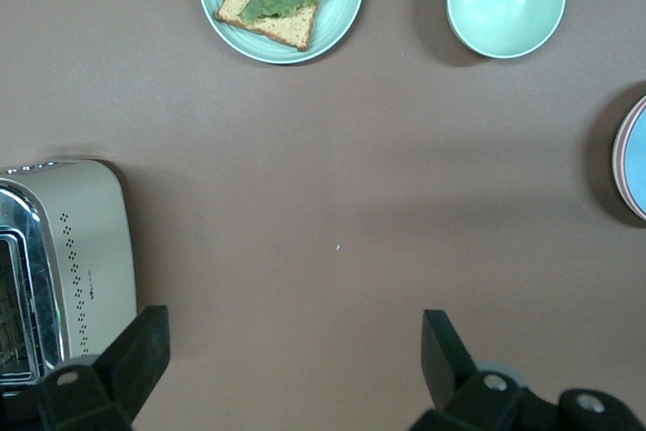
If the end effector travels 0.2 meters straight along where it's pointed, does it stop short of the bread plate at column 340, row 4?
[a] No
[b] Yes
b
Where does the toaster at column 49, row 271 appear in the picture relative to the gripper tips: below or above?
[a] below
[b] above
b
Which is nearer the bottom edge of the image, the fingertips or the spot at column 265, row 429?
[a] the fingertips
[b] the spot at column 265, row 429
b
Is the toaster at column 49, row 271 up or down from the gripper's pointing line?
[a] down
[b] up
a
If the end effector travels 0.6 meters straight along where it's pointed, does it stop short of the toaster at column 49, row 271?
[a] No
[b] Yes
a
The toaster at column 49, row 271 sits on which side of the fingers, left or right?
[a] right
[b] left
b
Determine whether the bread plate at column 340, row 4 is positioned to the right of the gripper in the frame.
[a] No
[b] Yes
b
